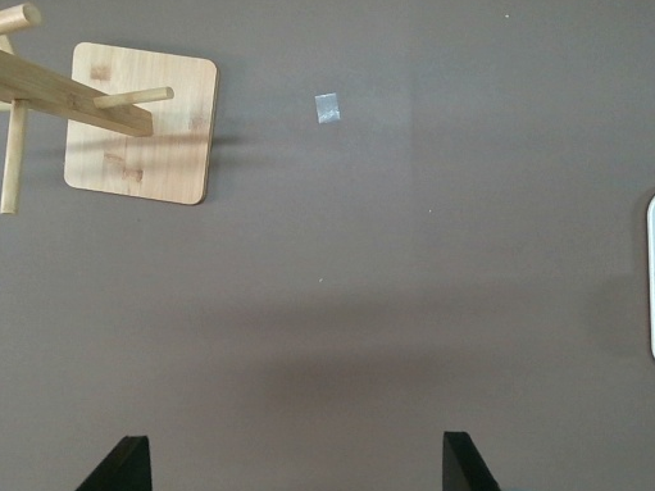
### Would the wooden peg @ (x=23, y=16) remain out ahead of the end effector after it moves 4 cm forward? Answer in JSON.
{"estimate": true}

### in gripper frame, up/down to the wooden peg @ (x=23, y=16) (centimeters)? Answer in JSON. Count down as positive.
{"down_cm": -16.6}

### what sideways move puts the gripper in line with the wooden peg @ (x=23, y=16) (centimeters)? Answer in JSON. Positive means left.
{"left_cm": 12.9}

